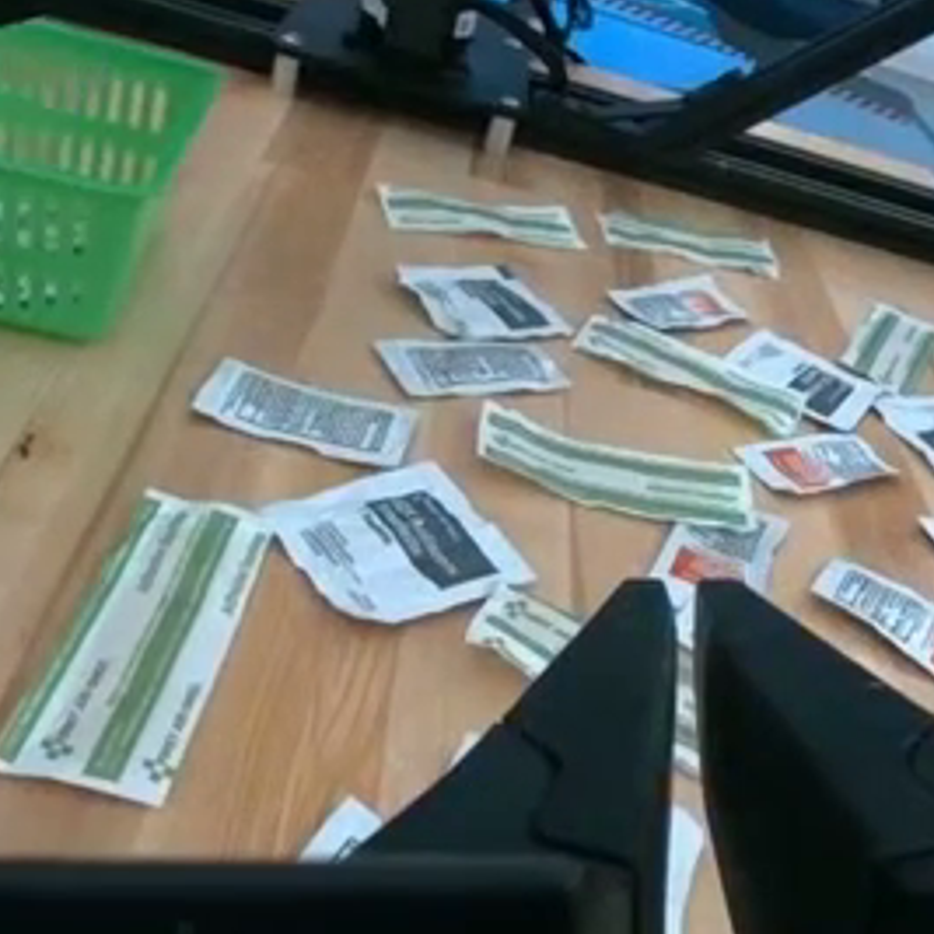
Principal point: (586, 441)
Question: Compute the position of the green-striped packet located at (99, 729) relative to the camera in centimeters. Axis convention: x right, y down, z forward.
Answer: (-9.9, 5.9, 23.0)

